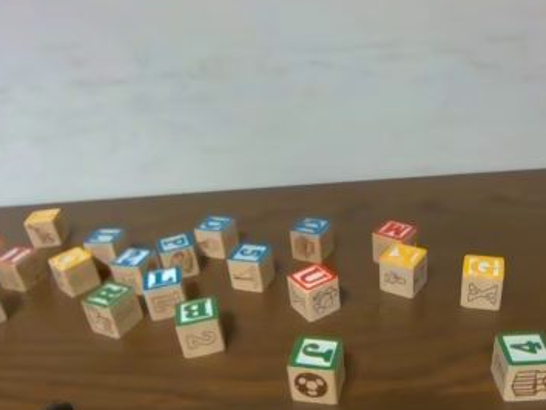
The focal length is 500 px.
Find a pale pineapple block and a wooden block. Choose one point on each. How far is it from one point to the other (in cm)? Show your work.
Pale pineapple block: at (403, 259), depth ~ 40.2 cm
Wooden block: at (315, 284), depth ~ 38.4 cm
Difference across the image ~ 7.2 cm
Depth difference = 40.2 - 38.4 = 1.8 cm
Total distance = sqrt(difference across the image**2 + depth difference**2) = sqrt(7.2**2 + 1.8**2) = 7.4 cm
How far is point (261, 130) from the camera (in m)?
0.591
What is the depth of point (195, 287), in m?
0.447
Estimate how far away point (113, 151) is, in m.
0.605
